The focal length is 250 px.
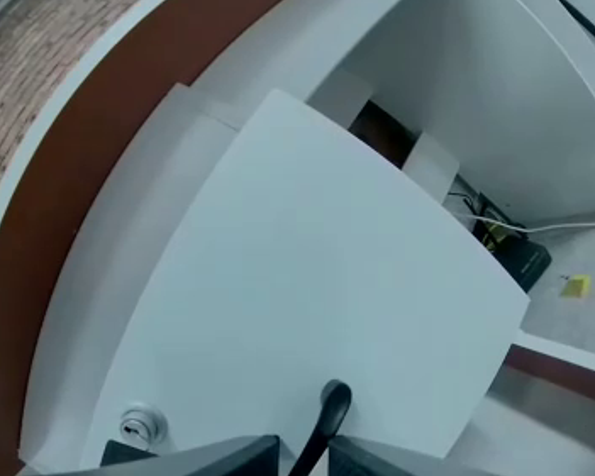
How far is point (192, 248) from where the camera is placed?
0.09 meters

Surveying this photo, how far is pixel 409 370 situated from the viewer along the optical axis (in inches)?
4.07

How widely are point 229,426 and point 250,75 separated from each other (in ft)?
0.76

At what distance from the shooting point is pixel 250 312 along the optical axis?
0.10 m

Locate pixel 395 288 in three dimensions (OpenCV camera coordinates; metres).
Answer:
(0.040, 0.019, 0.098)

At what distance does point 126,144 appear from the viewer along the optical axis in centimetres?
15.3

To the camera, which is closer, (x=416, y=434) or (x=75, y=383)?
(x=416, y=434)

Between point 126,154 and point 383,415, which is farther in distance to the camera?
point 126,154

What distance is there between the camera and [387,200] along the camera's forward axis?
0.10m

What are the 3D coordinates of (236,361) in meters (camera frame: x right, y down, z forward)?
(-0.027, 0.052, 0.098)

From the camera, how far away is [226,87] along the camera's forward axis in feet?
0.61

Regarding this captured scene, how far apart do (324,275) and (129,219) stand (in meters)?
0.13

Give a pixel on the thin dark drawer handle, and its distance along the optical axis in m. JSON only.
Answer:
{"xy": [328, 414], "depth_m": 0.089}

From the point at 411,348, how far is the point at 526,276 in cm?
68.5

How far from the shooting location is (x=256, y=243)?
94 mm

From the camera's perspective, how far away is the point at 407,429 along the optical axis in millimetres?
96

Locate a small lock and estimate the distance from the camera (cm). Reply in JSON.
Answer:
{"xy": [143, 426], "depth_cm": 8.6}

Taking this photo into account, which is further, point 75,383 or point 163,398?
point 75,383
